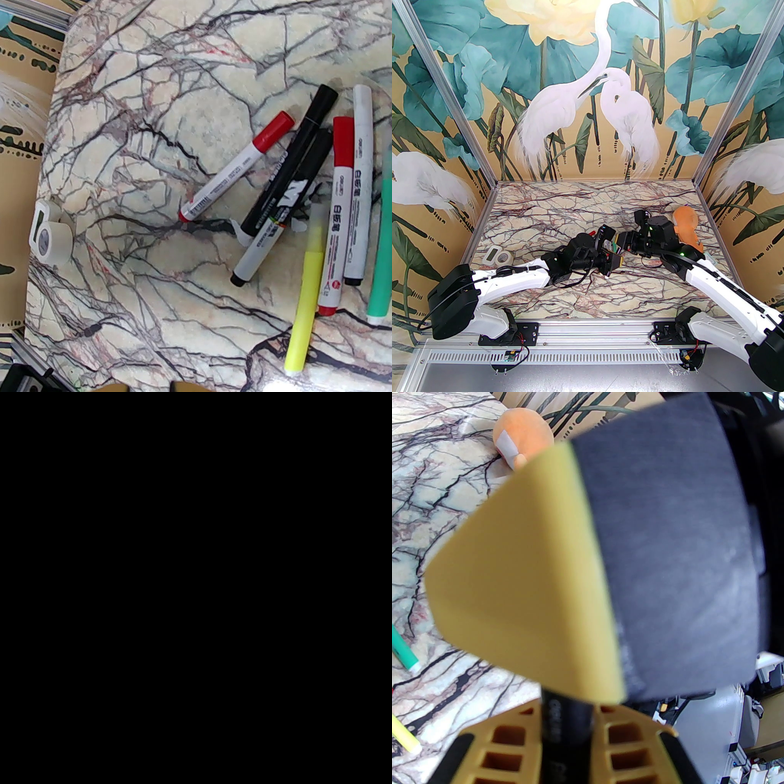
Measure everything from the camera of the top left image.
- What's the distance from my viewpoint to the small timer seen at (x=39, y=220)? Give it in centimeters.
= 57.2
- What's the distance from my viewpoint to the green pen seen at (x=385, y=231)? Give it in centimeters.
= 22.0
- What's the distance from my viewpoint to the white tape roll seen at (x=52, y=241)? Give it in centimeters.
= 51.3
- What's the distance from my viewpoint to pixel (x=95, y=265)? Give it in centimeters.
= 47.9
